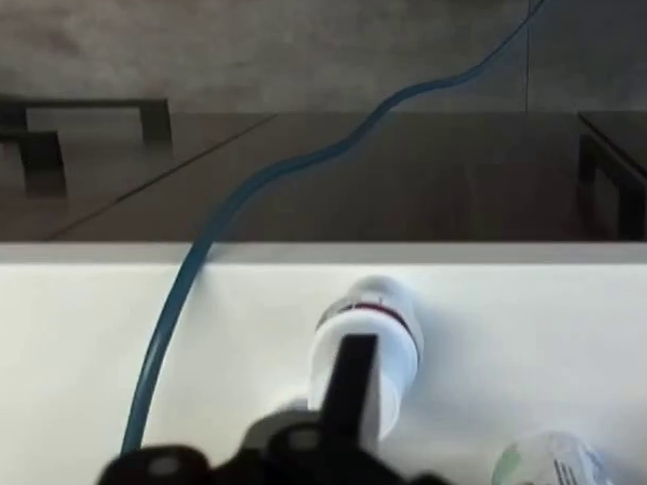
**Kindly provide the distance between the point at column 344, row 107 and the point at column 607, row 163. (Unit: inches) Leave out the unit.**
29.4

**How far would I have to move to get from the point at column 74, row 59 to the point at column 418, row 345 in a straight line, in inches? Leave out the unit.**
43.9

**Which one's further back, the point at column 31, row 258 or the point at column 607, row 163?**
point at column 607, row 163

**For this image, determine the depth of the point at column 74, row 59. (Unit: inches) Leave out the unit.**
52.3

